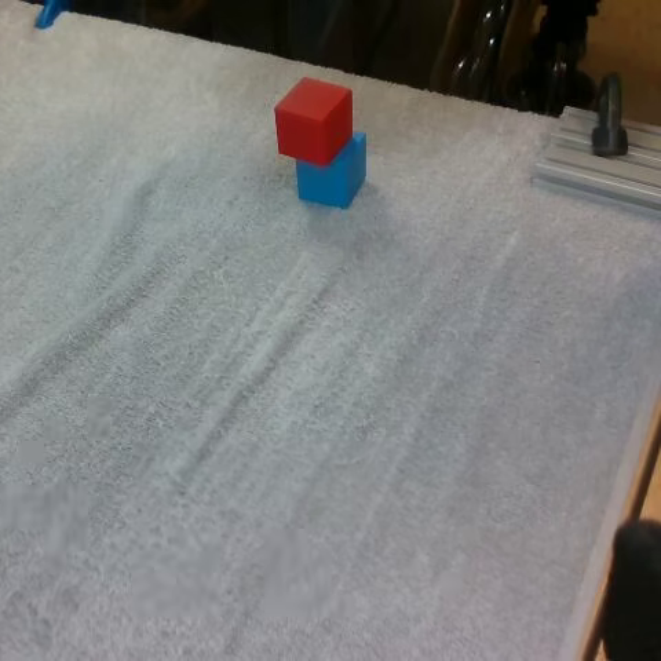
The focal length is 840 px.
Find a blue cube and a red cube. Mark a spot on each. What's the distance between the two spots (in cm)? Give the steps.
Blue cube: pixel (333, 168), depth ~ 56.8 cm
Red cube: pixel (316, 120), depth ~ 53.5 cm
Gap in the image plane ~ 2.8 cm
Depth gap = 56.8 - 53.5 = 3.3 cm
Straight-line distance = sqrt(gap in the image plane**2 + depth gap**2) = sqrt(2.8**2 + 3.3**2) = 4.3 cm
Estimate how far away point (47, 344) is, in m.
0.527
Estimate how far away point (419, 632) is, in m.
0.377
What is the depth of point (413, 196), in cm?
57.8
